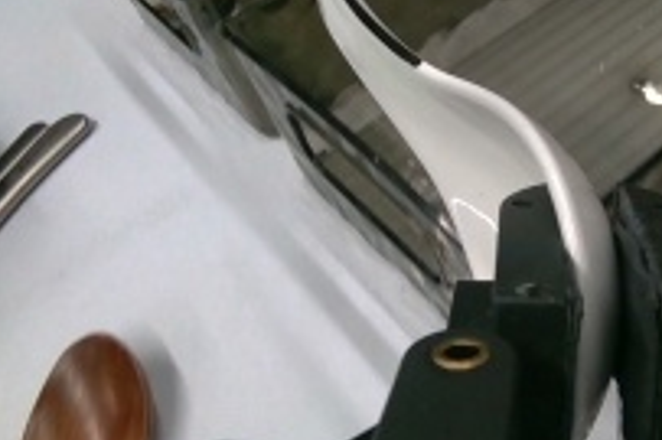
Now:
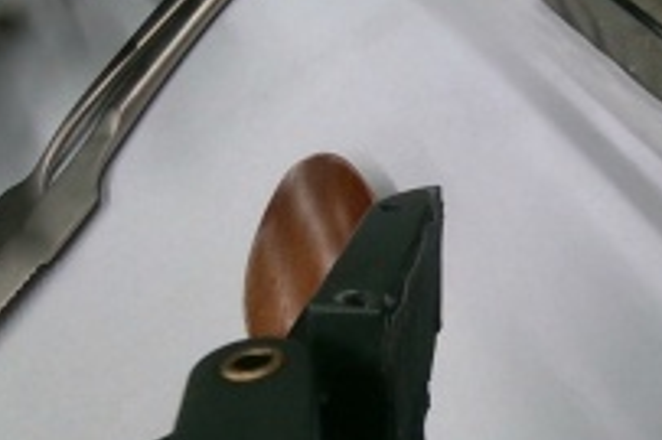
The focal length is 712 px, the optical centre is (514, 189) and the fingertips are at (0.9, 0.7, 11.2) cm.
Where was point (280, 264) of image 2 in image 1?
[51, 435]
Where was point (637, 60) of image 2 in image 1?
[368, 233]
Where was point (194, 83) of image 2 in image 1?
out of view
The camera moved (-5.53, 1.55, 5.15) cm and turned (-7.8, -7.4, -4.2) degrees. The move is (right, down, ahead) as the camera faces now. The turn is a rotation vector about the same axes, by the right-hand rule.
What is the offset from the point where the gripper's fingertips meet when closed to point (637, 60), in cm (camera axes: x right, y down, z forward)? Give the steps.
In image 1: (368, 233)
Lens distortion: small
Without the rotation = (368, 233) rotated by (7.8, 7.4, 4.2) degrees = (463, 129)
Shift in x = 463 − 637 = -174 px
Pixels from centre = 463 − 514 = -51 px
Depth = (focal length × move right − pixels from centre × move ahead) ÷ shift = (712 × (-5.53) − (-51) × 5.15) ÷ (-174) = (-3937.36 − (-262.65)) ÷ (-174) = -3674.71 ÷ (-174) = 21.1 cm
Right of the camera = (x − centre x) × depth ÷ focal length = (637 − 514) × 21.1 ÷ 712 = 3.6 cm
Down from the camera = (y − centre y) × depth ÷ focal length = (60 − 189) × 21.1 ÷ 712 = -3.8 cm
From the fingertips = (right, down, depth) − fingertips = (3.6, -3.8, 21.1) − (0.9, 0.7, 11.2) = (2.7, -4.5, 9.9) cm
Between the fingers? no
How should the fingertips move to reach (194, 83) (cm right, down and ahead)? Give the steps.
In image 1: out of view, so can't triangulate
Estimated depth ≈ 26.4 cm
Right of the camera ≈ -12.0 cm
Down from the camera ≈ -4.0 cm
From the fingertips = (right, down, depth) − fingertips = (-12.0, -4.0, 26.4) − (0.9, 0.7, 11.2) = (-12.9, -4.7, 15.2) cm
Between the fingers? no
